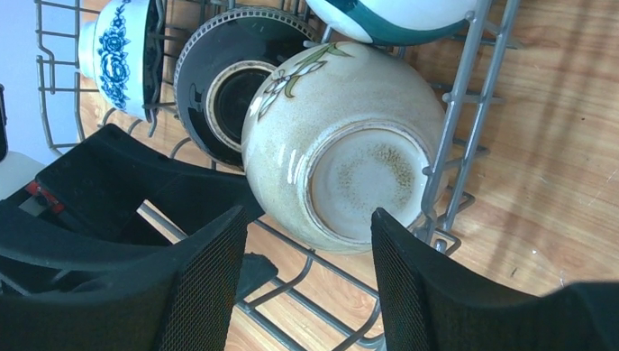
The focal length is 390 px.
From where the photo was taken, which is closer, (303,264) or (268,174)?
(268,174)

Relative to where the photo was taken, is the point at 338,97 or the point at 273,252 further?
the point at 273,252

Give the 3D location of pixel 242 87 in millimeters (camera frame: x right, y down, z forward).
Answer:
(-36, -48, 213)

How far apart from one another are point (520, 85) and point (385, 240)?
0.483ft

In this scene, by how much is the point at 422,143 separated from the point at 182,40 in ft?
1.040

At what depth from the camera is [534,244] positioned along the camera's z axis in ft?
0.689

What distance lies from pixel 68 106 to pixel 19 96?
64 millimetres

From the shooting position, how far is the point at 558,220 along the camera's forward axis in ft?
0.660

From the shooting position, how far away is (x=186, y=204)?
24.3cm

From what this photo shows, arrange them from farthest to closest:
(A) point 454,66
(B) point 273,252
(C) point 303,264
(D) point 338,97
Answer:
(B) point 273,252, (C) point 303,264, (A) point 454,66, (D) point 338,97

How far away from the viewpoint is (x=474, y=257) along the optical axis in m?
0.233

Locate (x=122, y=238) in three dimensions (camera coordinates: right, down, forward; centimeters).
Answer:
(-10.7, 3.6, 22.6)

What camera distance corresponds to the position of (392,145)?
0.536 ft

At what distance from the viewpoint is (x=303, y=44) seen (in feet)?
0.733

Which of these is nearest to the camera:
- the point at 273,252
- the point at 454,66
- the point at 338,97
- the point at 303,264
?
the point at 338,97

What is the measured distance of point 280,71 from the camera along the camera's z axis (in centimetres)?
18.6

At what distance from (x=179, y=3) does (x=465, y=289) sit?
0.415 meters

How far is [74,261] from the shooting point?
0.161 metres

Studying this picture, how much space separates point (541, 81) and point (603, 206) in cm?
7.0

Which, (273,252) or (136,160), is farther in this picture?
(273,252)

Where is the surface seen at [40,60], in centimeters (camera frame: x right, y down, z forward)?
(-28.1, -12.0, 41.0)

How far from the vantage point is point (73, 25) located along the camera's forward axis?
1.885 feet

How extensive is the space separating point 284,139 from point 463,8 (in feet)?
0.304
